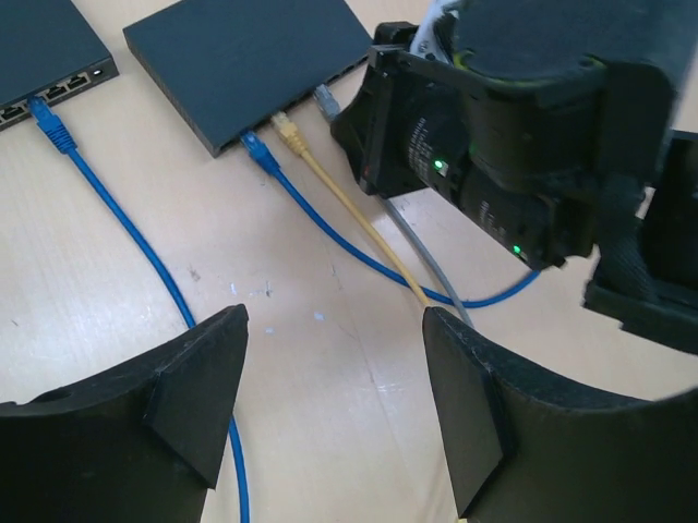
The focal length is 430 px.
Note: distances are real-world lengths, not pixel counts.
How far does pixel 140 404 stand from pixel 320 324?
9.94 inches

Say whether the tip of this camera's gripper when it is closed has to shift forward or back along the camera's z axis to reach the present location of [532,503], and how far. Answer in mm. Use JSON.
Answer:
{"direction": "back", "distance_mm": 82}

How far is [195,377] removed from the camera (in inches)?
3.99

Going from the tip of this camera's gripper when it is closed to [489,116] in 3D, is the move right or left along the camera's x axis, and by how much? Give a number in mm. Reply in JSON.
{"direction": "right", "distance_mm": 51}

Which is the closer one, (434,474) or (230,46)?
(230,46)

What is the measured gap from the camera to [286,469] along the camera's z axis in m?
0.31

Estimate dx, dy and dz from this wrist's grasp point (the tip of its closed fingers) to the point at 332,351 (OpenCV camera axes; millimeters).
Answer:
(-9, 48, 178)

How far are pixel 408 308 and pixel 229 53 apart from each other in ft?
0.77

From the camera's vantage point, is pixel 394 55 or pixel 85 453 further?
pixel 394 55

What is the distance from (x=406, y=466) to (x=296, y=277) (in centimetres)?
17.2

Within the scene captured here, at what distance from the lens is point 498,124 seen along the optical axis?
0.14 metres

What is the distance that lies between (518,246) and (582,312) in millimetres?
263

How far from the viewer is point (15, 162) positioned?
0.28 metres

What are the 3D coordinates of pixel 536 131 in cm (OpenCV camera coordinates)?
(6.0, -4.5, 13.8)

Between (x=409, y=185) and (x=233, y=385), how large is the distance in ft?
0.61

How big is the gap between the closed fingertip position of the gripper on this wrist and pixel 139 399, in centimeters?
8.1

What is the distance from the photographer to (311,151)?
341 millimetres

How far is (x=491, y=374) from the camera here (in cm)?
8.5

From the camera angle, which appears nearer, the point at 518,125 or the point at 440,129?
the point at 518,125

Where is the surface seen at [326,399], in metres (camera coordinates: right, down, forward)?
(-0.019, 0.099, 0.322)

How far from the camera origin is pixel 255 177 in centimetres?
32.5

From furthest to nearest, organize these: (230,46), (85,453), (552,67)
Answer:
(230,46) > (552,67) > (85,453)

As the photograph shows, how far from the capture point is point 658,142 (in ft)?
0.43

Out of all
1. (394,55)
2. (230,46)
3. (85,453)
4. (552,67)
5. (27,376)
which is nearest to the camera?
(85,453)

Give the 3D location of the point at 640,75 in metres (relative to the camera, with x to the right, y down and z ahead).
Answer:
(0.079, -0.053, 0.116)

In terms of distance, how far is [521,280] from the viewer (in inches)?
15.21

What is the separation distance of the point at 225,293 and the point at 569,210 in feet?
0.76
